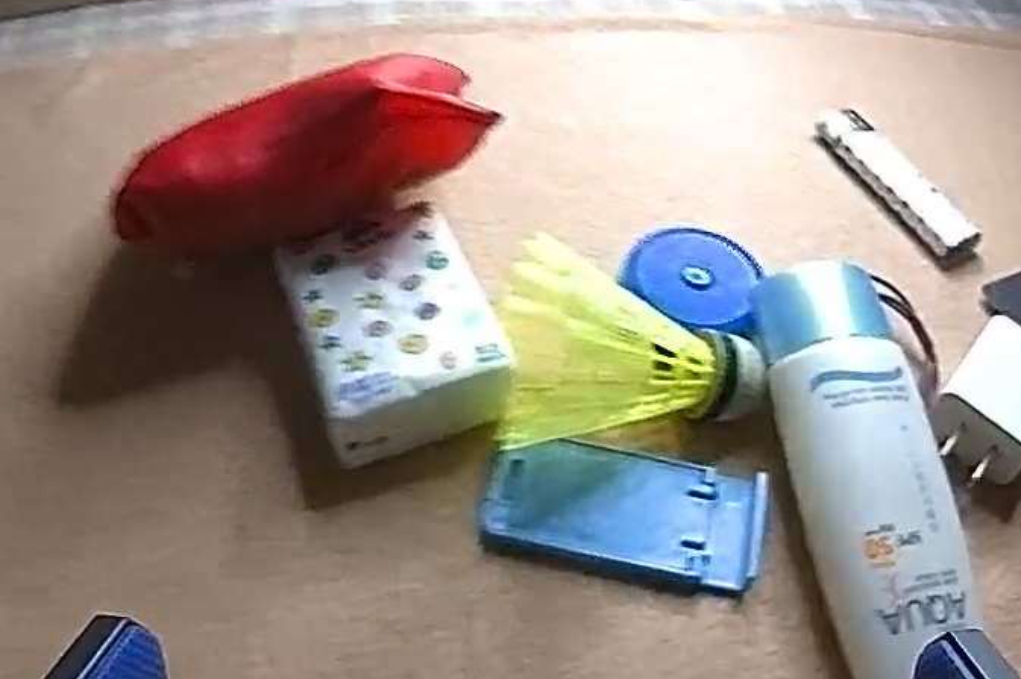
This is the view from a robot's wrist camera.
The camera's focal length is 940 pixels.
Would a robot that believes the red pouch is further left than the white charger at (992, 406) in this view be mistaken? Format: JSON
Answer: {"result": "no"}
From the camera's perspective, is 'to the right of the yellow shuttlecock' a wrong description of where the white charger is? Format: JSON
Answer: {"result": "no"}
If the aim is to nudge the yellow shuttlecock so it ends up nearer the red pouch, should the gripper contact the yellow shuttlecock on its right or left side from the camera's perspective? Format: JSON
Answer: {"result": "right"}
